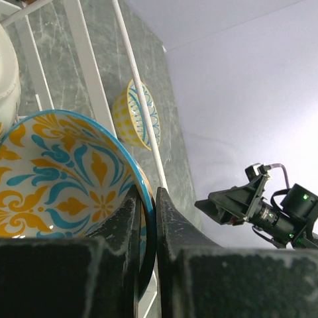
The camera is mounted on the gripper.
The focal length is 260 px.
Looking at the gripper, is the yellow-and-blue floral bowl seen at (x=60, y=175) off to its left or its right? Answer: Left.
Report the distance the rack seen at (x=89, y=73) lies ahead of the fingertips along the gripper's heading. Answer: 0.101m.
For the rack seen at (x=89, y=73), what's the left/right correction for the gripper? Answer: Left by 0.051m.
